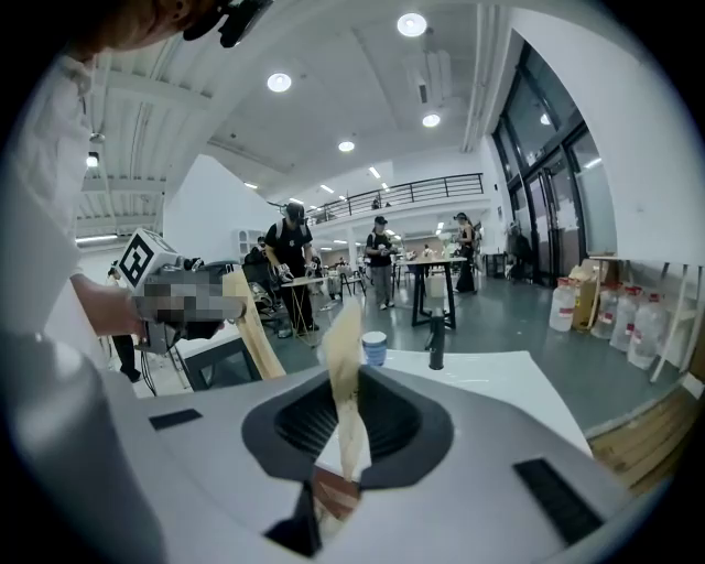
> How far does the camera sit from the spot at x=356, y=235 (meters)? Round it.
Roughly 7.20 m.
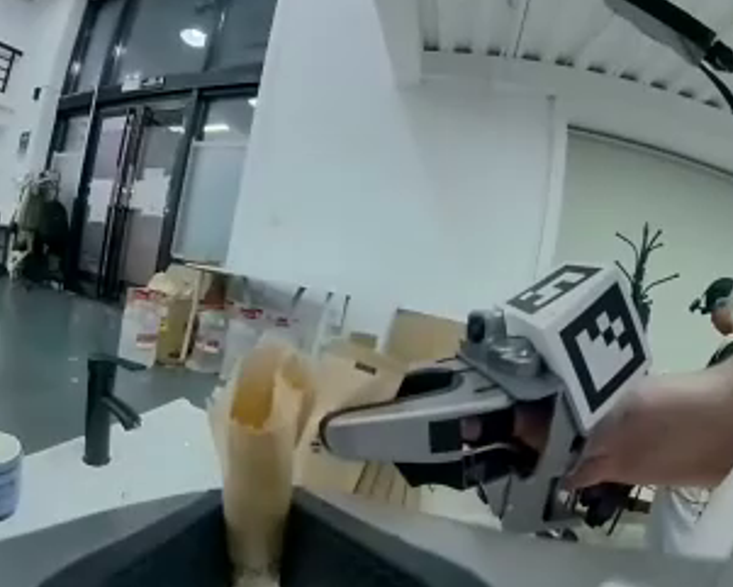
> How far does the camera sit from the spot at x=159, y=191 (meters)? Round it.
Roughly 3.50 m.
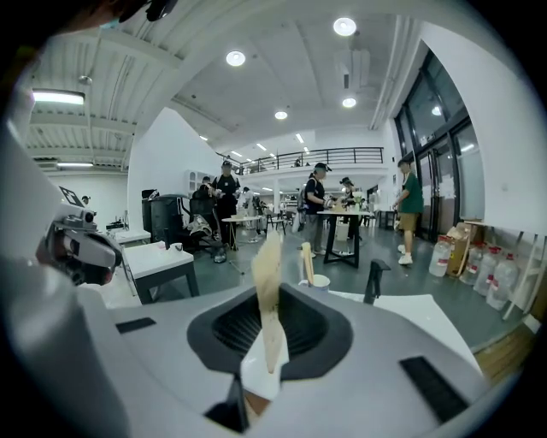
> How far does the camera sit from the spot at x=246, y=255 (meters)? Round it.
Roughly 2.15 m.
